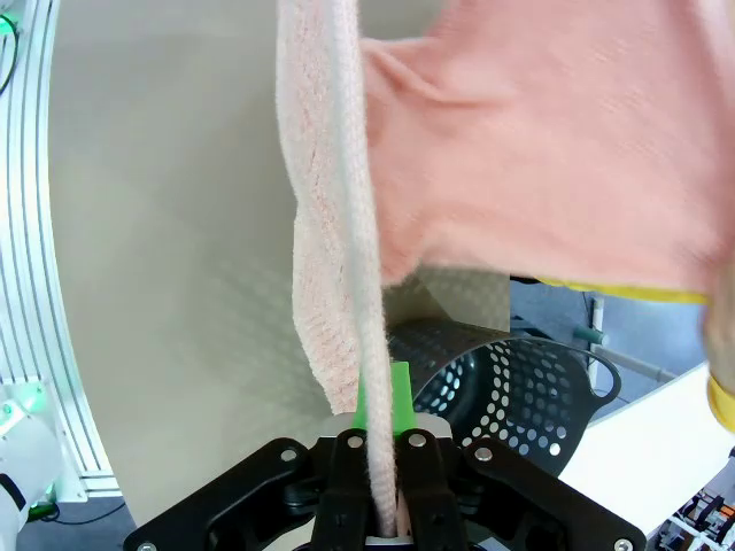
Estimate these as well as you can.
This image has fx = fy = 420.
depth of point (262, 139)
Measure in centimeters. Approximately 45.3 centimeters
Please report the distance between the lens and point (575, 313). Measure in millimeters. Approximately 1794 millimeters
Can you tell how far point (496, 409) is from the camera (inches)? Approximately 21.5 inches
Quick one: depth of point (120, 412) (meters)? Approximately 0.447 meters
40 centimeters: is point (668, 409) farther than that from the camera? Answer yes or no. Yes
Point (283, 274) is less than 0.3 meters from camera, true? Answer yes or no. No
